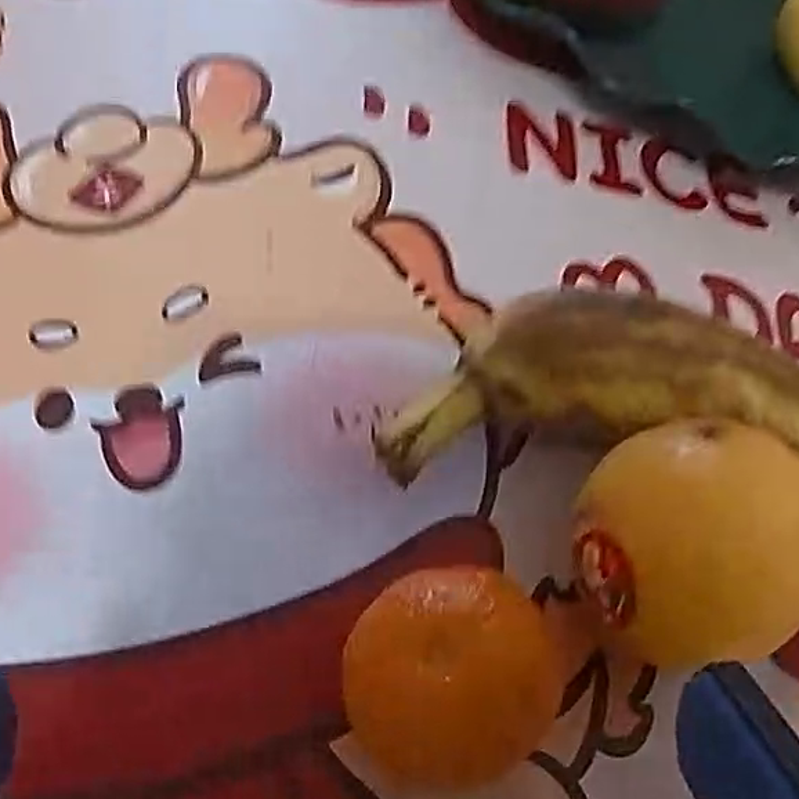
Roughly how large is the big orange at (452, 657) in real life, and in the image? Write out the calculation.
Actual size ≈ 4.0 cm
Edges: (452, 568), (452, 787)
Apparent size = 787 - 568 = 219 px
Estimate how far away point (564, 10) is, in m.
0.250
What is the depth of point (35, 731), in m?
0.152
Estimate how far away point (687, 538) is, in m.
0.147
